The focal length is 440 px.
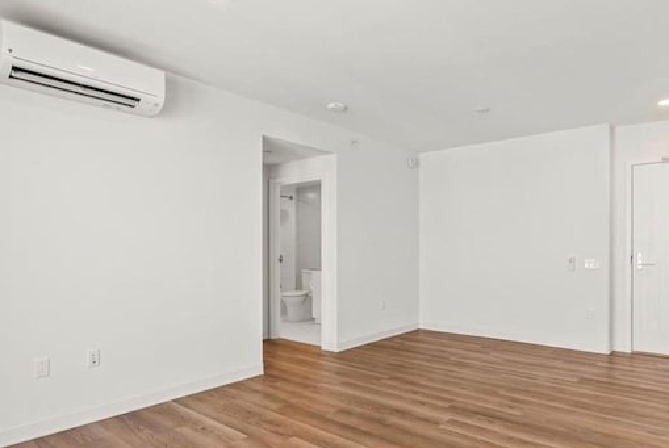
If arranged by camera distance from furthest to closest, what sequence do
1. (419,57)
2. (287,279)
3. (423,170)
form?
(287,279)
(423,170)
(419,57)

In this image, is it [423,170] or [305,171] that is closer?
[305,171]

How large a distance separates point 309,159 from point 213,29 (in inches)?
98.2

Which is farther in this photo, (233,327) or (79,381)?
(233,327)

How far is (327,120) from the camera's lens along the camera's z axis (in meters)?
4.76

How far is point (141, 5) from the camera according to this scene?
2.57 metres

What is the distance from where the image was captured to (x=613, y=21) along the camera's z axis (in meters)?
2.59

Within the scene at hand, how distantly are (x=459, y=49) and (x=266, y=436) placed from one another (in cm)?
284

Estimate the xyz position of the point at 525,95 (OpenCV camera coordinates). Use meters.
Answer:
(1.71, -1.15, 3.90)

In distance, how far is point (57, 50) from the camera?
267 cm

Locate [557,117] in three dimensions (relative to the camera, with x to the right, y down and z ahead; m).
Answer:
(2.36, -1.12, 4.56)

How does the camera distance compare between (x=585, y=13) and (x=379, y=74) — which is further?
(x=379, y=74)

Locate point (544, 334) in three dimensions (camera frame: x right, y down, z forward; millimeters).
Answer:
(2529, 1326, 5098)

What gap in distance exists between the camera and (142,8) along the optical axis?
8.52 feet

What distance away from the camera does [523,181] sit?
17.7 ft

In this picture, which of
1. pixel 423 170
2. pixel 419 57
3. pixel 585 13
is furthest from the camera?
pixel 423 170

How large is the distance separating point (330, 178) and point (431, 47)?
2244mm

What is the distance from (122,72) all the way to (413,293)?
450cm

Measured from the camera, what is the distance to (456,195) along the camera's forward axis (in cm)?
597

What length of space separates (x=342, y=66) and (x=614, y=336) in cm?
423

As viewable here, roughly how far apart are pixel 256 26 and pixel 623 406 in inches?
144

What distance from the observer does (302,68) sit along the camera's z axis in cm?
339

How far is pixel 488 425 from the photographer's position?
2801 millimetres
